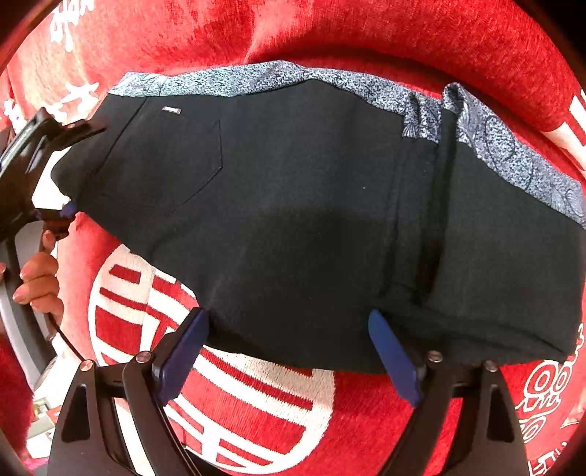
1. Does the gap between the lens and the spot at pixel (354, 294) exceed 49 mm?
Yes
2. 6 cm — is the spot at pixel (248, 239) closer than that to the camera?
No
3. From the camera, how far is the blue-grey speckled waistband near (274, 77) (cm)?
Roughly 14.2 cm
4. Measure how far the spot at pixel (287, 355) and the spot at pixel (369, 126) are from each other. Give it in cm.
Roughly 15.1 cm
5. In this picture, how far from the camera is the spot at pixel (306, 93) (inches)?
Roughly 5.3 in
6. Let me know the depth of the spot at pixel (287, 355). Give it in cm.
Roughly 12.0 cm
